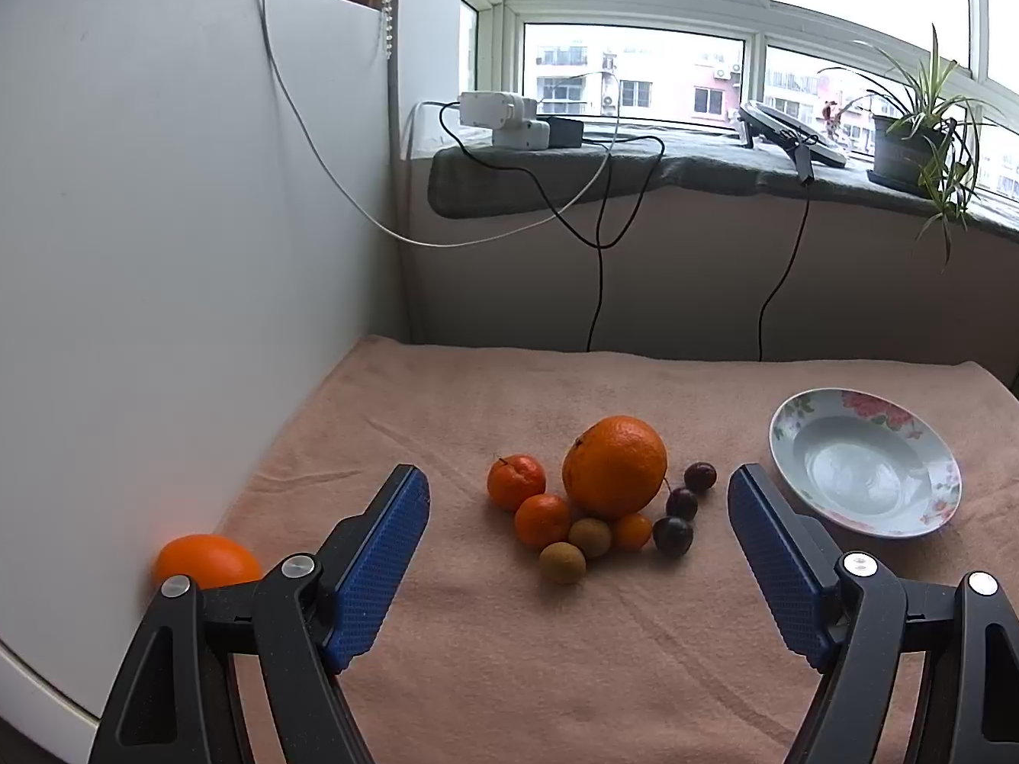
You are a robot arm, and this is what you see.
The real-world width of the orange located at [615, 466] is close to 6.3 cm.
